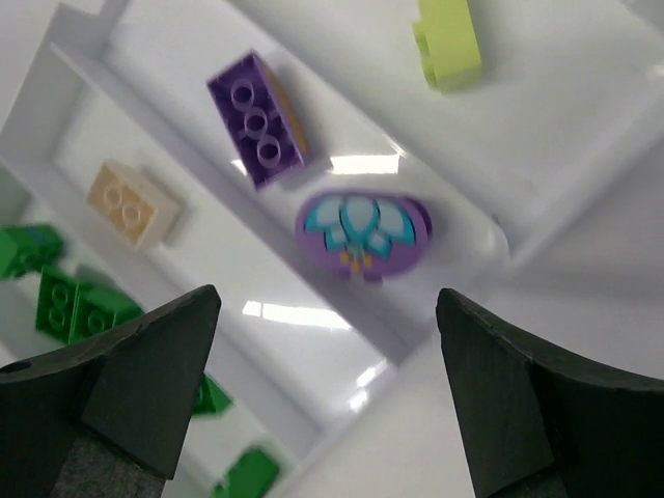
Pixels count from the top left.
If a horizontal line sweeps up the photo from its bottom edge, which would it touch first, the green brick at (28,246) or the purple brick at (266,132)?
The green brick
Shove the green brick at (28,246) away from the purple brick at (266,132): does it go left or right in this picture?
Left
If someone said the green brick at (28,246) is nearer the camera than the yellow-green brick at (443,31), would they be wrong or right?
Wrong
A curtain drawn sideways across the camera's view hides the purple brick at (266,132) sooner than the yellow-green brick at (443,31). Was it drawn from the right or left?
Left
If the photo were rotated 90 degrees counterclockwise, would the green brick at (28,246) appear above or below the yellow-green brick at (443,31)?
Below
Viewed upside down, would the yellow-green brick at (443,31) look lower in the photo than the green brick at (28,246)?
Yes
